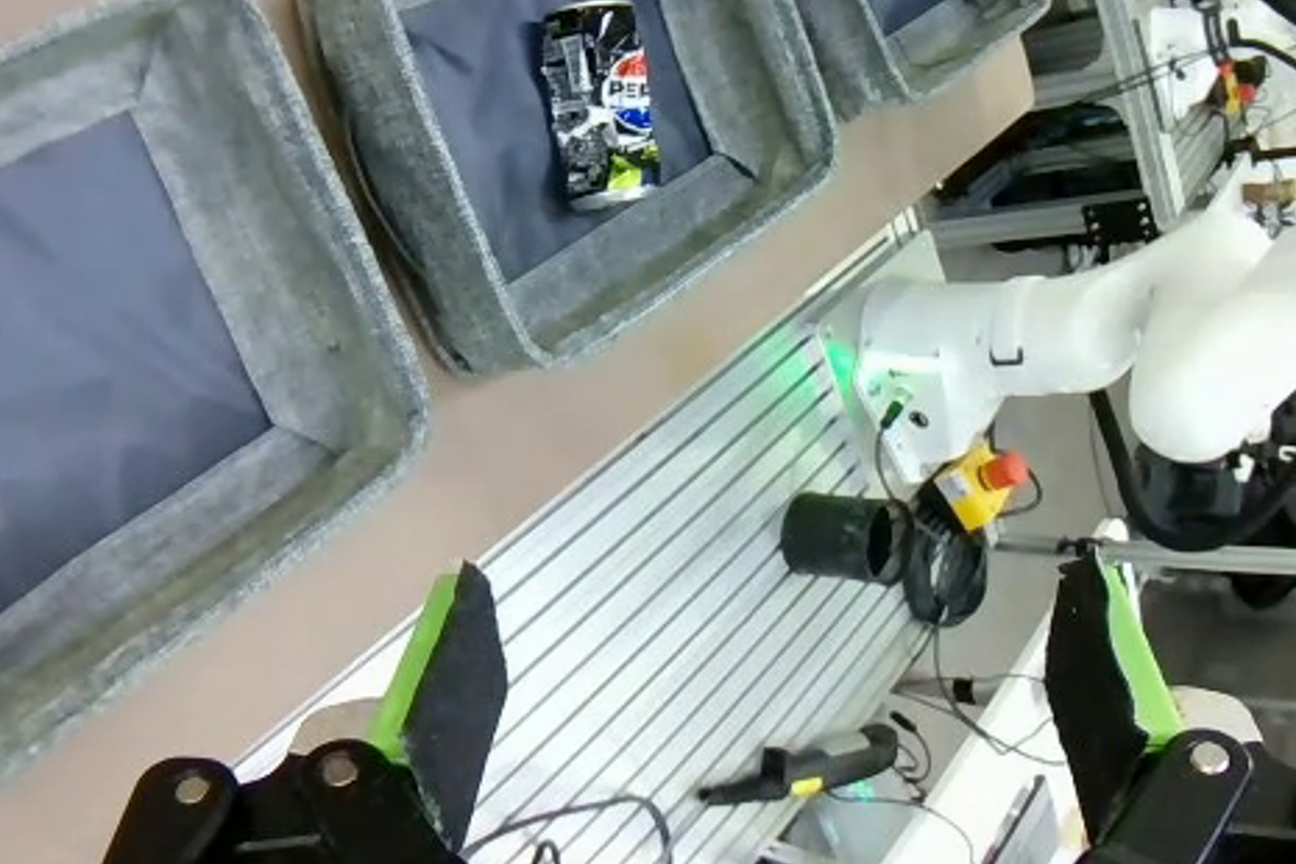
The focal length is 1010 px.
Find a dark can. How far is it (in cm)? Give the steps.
Position in the image: (592, 54)
Edges: (583, 3), (619, 206)
Apparent size = √((619 − 583)² + (206 − 3)²) = 206 px
Real size ≈ 11.4 cm
Depth = focal length × real size ÷ apparent size = 1010 × 11.4 ÷ 206 = 55.9 cm
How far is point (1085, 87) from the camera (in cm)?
186.4
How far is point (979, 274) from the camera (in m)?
2.603
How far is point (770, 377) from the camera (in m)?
0.922
